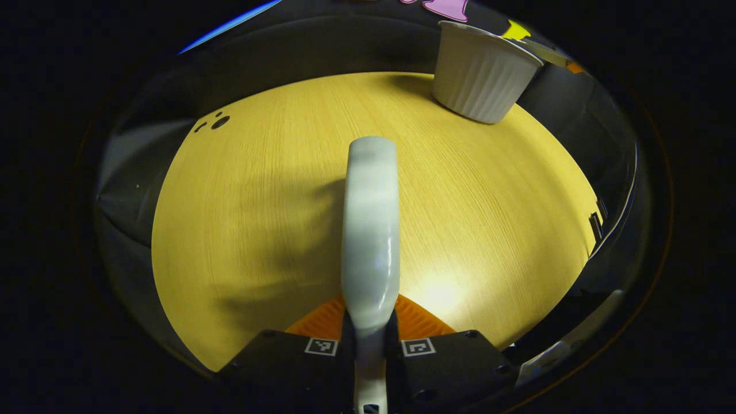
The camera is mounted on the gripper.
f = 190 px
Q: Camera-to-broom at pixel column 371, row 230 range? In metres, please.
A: about 0.100 m
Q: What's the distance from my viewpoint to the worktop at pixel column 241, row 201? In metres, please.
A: about 0.189 m
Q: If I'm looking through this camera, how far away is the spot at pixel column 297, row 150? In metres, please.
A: about 0.221 m
